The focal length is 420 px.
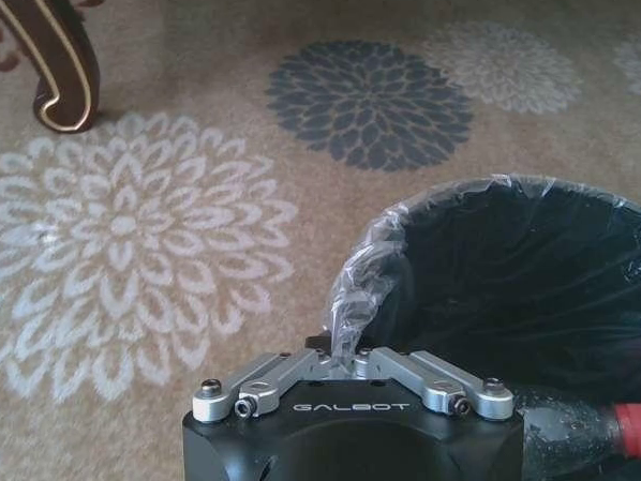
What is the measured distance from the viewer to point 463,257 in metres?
0.22

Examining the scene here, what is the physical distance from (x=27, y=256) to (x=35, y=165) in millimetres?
156

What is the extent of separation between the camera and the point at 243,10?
2.938 ft

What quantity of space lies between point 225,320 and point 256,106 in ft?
1.29

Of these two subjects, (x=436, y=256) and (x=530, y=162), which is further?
(x=530, y=162)

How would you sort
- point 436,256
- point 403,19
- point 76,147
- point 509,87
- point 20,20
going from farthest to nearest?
point 403,19
point 509,87
point 76,147
point 20,20
point 436,256

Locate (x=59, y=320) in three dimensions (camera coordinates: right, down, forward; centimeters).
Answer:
(-29.2, 9.0, 46.5)

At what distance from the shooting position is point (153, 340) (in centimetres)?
46.7

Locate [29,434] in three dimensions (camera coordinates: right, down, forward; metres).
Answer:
(-0.280, 0.187, 0.398)

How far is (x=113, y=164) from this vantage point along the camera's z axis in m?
0.61

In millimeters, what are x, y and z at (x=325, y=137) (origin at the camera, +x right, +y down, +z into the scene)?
(8, -168, 694)

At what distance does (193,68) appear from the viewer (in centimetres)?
75.8

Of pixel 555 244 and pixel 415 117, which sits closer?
pixel 555 244

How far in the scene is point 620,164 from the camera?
75.0 centimetres

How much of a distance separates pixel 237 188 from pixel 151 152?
0.14 metres

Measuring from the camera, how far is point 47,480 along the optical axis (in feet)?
1.24

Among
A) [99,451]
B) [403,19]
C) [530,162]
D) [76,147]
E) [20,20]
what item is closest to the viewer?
[99,451]

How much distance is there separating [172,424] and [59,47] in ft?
1.57

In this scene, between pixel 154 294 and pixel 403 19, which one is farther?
pixel 403 19

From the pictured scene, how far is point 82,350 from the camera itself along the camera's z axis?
1.476 ft

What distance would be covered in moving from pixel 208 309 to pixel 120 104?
0.40m

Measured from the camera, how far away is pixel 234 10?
89.1cm

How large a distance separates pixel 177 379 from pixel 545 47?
101.7cm
